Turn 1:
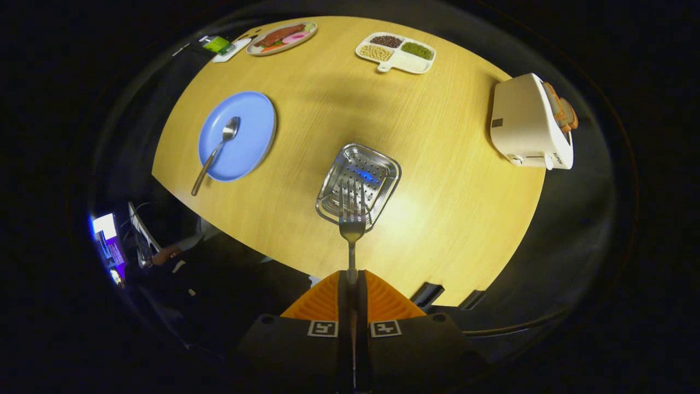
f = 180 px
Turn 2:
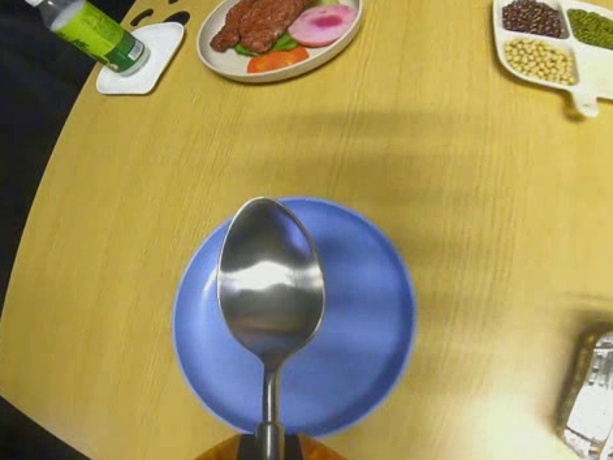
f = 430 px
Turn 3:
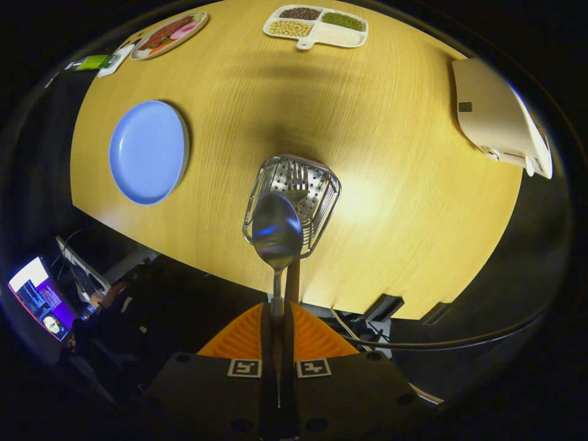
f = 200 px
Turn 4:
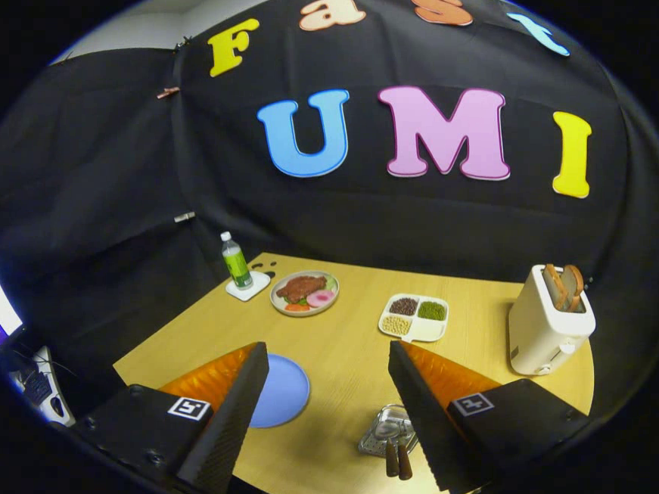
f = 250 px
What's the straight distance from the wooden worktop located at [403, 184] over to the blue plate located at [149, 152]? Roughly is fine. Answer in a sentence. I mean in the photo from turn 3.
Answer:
It comes to 40 cm.
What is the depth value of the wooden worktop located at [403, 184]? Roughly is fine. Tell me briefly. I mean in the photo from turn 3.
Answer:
24 cm or so.
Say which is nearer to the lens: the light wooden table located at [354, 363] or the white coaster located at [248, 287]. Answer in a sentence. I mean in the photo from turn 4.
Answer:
That would be the light wooden table.
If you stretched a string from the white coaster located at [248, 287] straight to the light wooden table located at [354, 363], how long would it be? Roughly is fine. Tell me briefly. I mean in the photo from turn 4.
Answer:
Around 46 cm.
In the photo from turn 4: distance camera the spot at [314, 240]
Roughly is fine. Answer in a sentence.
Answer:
It's about 90 cm away.
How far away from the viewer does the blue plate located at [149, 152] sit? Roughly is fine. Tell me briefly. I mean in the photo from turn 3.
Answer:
Roughly 26 cm.
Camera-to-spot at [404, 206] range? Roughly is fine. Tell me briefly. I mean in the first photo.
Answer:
Estimated at 29 cm.
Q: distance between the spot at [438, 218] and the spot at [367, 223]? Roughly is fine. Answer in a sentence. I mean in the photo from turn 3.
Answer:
I'd say 12 cm.
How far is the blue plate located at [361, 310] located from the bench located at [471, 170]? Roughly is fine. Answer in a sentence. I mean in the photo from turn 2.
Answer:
I'd say 16 cm.
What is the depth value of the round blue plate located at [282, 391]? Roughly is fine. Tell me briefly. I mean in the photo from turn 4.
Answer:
Looks like 38 cm.
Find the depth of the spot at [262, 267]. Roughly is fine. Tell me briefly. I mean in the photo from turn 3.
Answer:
32 cm, roughly.
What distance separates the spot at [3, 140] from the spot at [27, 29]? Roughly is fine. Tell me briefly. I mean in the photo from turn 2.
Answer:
Looks like 31 cm.
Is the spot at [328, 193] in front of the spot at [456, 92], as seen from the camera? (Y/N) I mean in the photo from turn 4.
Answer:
N
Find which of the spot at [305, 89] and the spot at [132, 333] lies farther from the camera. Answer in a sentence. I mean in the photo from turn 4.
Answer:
The spot at [132, 333] is more distant.
